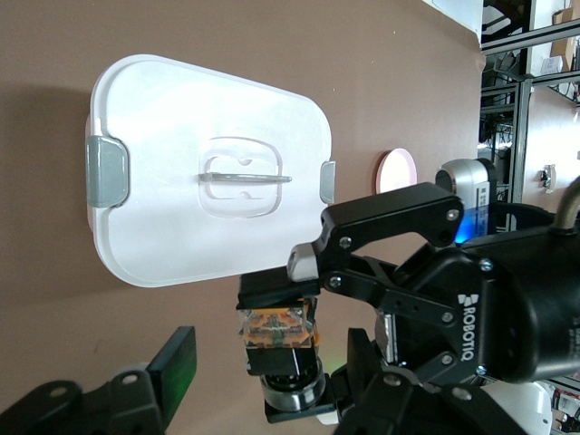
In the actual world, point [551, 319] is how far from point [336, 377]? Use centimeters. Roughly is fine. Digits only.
11

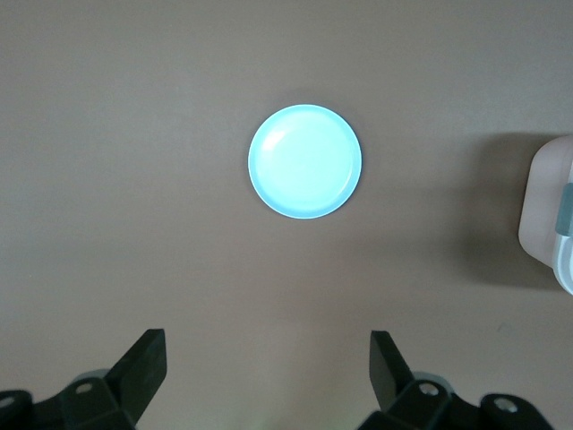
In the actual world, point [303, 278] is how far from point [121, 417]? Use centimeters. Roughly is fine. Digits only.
54

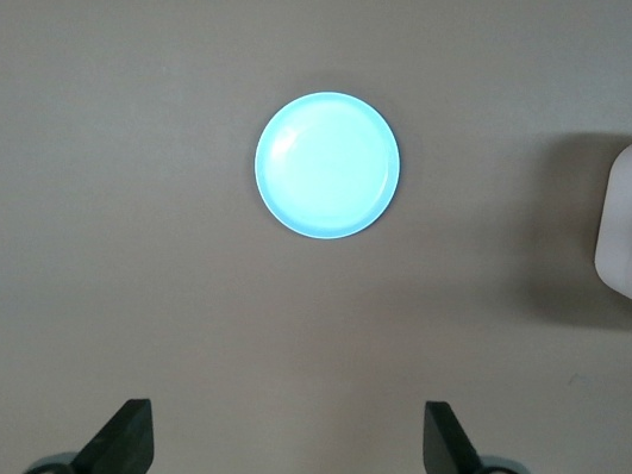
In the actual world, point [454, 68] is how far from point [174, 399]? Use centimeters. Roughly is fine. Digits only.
60

